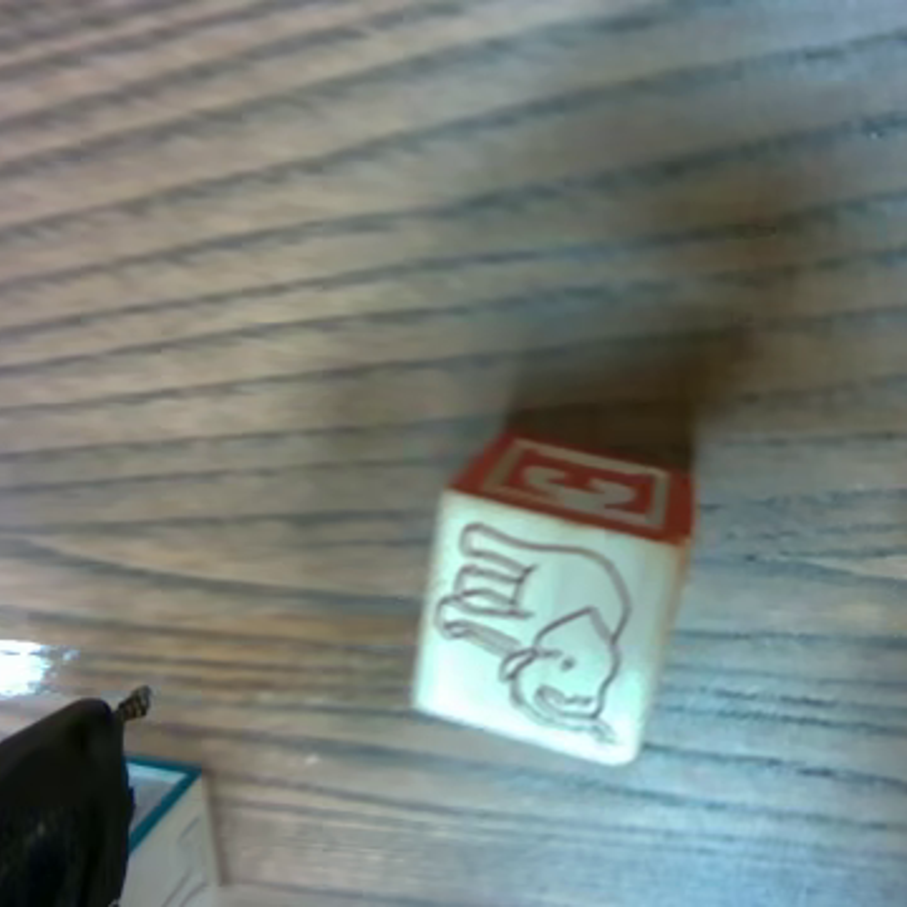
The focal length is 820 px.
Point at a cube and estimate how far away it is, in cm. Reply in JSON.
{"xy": [568, 520], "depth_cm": 9.5}
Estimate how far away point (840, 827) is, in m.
0.13
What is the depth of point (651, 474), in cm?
11.5
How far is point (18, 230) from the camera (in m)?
0.13
